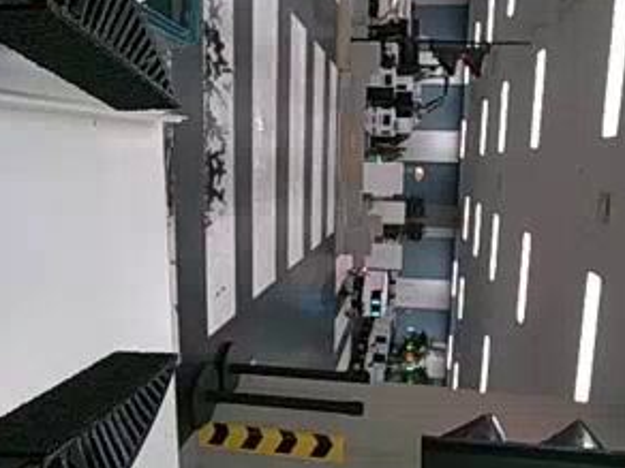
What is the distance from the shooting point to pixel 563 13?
5.074 m

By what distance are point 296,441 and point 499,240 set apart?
6582 mm

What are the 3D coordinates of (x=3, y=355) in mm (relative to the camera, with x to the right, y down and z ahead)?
(-270, 107, 423)

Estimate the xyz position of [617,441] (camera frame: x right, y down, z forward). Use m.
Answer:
(1.657, 1.133, 2.401)

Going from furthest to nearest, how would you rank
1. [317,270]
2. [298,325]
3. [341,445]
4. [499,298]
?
[499,298] > [317,270] > [298,325] > [341,445]

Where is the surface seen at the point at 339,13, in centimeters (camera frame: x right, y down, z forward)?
(35.8, -292.3, 609.3)

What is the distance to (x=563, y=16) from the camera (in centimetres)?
507.2

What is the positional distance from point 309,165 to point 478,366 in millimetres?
6309

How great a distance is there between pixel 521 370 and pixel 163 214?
21.331 feet

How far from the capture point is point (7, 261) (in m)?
0.423

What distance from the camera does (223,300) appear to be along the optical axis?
2.835 meters

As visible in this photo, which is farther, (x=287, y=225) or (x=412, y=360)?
(x=412, y=360)

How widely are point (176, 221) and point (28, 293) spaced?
1838 millimetres

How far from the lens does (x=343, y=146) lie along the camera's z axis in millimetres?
6988

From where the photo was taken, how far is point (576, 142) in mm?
4487

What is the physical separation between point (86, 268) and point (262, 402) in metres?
2.114

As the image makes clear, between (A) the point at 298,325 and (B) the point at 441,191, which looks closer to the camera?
(A) the point at 298,325

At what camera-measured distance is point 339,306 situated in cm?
746.4

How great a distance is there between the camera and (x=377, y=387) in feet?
10.116

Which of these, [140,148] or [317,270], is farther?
[317,270]

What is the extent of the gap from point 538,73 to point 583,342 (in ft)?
12.124

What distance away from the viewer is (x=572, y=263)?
440.3 cm

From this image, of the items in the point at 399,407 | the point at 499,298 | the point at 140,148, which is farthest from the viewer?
the point at 499,298
